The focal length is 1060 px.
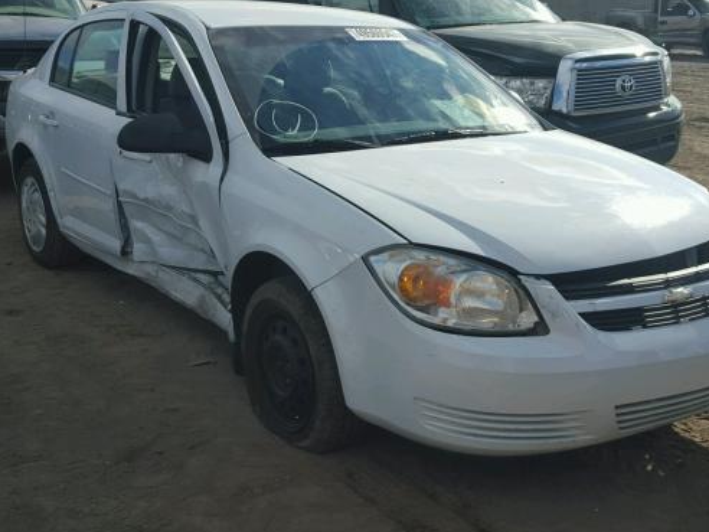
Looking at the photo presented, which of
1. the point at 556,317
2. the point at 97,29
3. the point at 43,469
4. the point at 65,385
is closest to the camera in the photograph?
the point at 556,317

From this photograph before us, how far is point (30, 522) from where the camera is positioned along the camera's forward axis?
3556mm

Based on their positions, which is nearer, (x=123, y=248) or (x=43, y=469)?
(x=43, y=469)

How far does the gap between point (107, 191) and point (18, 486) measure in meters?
1.92

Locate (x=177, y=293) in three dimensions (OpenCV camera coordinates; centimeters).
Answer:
(-81, 13, 493)

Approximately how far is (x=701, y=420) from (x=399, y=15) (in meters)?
5.01

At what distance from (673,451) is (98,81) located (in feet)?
11.6

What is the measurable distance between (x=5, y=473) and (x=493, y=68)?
4.95 meters

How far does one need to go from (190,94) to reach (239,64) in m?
0.26

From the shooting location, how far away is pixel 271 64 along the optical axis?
4.66 metres

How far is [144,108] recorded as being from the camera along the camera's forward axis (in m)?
5.20

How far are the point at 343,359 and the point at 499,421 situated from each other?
58 cm

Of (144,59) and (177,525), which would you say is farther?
(144,59)

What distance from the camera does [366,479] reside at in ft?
12.5

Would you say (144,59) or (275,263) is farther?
(144,59)

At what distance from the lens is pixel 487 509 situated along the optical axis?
359cm

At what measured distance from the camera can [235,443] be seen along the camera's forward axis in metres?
4.11

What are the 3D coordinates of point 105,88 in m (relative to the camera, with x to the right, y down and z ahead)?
(-1.30, -0.93, 5.57)

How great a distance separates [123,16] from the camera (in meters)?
5.51

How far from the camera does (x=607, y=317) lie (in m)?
3.39

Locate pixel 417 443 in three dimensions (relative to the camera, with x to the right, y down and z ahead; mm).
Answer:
(232, 655, 3928)

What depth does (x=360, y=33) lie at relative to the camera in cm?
504

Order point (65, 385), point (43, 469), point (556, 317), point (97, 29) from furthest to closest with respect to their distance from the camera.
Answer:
point (97, 29) → point (65, 385) → point (43, 469) → point (556, 317)
